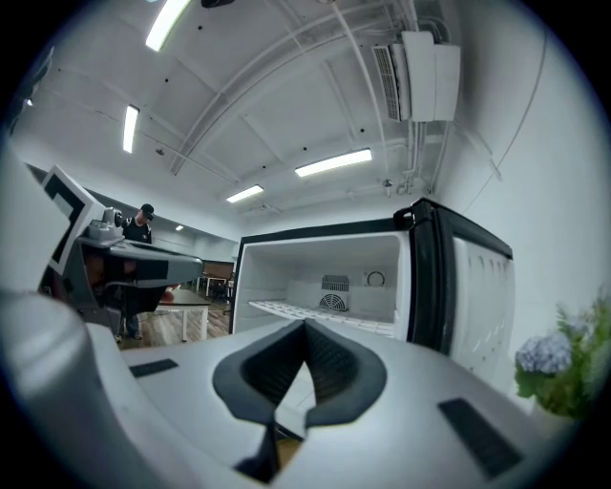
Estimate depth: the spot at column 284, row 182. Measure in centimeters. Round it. It's about 329 cm away.
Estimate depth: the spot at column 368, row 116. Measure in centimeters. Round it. It's about 163 cm away.
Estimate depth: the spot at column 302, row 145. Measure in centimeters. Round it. It's about 233 cm away.
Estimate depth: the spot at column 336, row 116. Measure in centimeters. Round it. It's about 174 cm away.
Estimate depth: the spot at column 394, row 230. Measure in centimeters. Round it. It's about 19 cm away.
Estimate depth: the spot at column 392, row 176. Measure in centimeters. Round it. It's about 242 cm away.
